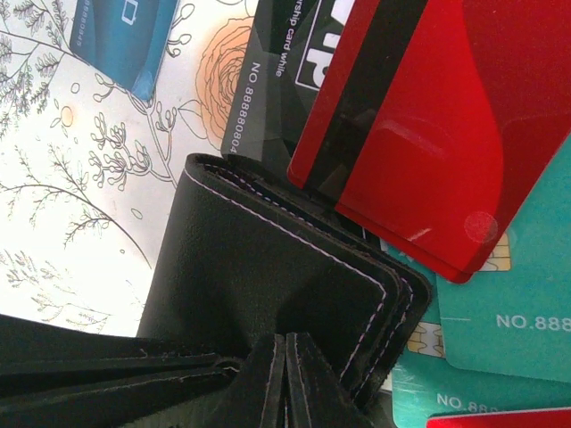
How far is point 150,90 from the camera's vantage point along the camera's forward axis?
0.136 metres

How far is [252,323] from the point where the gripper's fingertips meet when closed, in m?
0.013

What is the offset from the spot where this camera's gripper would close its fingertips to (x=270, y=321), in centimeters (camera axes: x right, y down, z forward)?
(-0.5, -0.7, 0.2)

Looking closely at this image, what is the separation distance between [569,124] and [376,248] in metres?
0.047

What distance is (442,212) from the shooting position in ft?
0.285

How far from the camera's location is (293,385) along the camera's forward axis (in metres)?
0.067

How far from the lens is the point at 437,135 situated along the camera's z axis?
8.6 centimetres

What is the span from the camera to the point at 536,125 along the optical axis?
76mm

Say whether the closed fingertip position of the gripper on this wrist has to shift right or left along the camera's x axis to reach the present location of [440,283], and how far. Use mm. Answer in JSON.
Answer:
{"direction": "right", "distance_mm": 35}

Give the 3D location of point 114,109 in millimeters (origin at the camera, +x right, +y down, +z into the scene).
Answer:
(-67, -41, 148)

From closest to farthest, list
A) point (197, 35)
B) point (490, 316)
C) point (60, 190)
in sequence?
point (490, 316)
point (197, 35)
point (60, 190)

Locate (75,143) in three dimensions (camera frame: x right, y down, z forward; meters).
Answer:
(-0.091, -0.031, 0.165)

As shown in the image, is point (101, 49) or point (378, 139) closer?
point (378, 139)

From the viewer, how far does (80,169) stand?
0.165m

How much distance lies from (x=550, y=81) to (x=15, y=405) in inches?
4.58

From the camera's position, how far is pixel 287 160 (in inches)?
4.27

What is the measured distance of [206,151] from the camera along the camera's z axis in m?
0.127

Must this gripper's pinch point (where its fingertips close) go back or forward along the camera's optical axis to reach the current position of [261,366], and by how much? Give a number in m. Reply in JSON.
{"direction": "back", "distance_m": 0.022}

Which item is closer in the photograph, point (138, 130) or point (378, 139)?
point (378, 139)

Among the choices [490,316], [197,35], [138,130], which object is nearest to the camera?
[490,316]

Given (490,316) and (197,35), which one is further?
(197,35)

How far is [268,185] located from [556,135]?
69 millimetres

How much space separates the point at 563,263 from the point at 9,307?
10.37 inches

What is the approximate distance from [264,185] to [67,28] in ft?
0.390

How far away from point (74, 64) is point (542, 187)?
171 millimetres

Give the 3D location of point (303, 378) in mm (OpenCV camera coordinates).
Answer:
(3, 29, 68)

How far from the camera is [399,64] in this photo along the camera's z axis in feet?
0.291
